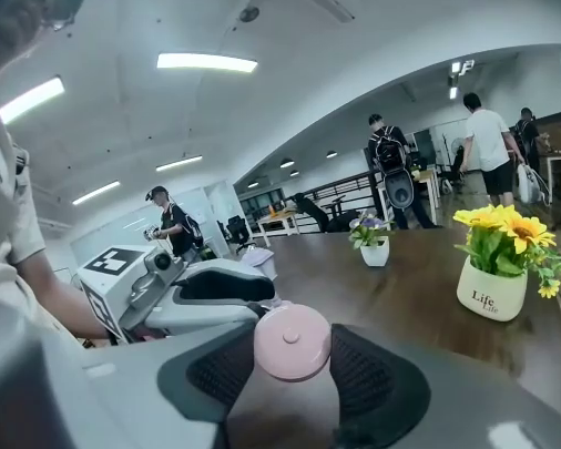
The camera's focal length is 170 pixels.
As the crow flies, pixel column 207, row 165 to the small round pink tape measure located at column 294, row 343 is 5.57 m.
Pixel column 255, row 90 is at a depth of 3.22 m.
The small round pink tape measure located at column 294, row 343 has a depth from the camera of 0.08 m.
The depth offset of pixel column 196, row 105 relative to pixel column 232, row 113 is -0.81 m.
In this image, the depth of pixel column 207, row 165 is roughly 4.83 m.
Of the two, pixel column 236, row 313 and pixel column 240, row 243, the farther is pixel column 240, row 243.
